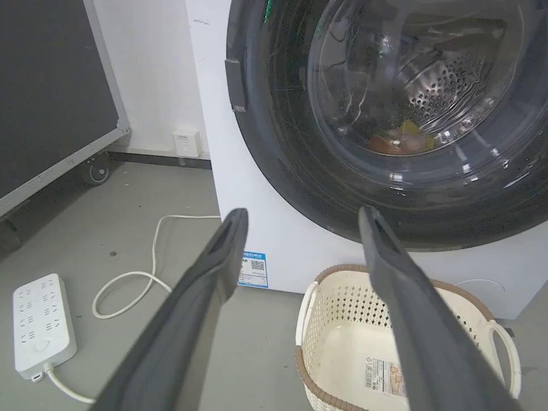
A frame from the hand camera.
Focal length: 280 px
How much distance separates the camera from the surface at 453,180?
37.9 cm.
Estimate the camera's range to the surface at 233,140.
42.9 cm.
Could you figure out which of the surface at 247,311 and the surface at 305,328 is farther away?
The surface at 247,311.
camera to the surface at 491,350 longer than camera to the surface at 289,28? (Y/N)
Y.
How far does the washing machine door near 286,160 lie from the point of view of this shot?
39.6 cm.
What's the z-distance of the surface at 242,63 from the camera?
33.5 cm.
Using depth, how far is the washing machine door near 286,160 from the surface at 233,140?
9.1 cm.
